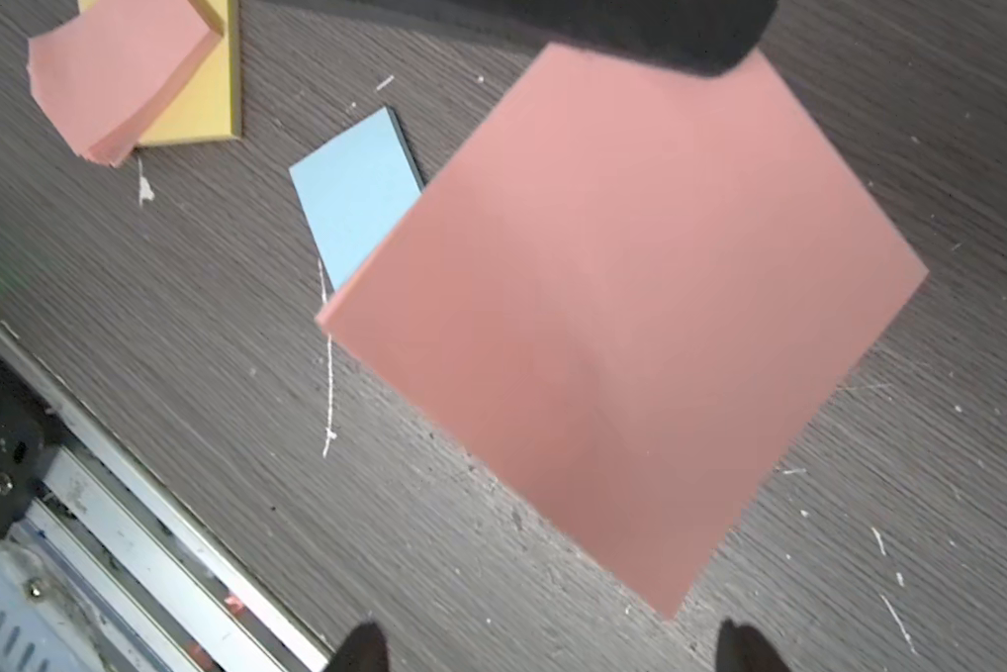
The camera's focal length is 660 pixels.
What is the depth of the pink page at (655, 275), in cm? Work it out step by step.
True size ~ 7.4 cm
Edges: (492, 469), (800, 104)
Size in pixels = sqrt((800 - 492)**2 + (469 - 104)**2) = 478 px
Distance from the camera = focal length * true size / size in pixels = 660 * 7.4 / 478 = 10.2 cm
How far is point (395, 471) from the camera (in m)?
0.276
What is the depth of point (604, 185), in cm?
10.0
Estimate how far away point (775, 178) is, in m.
0.111
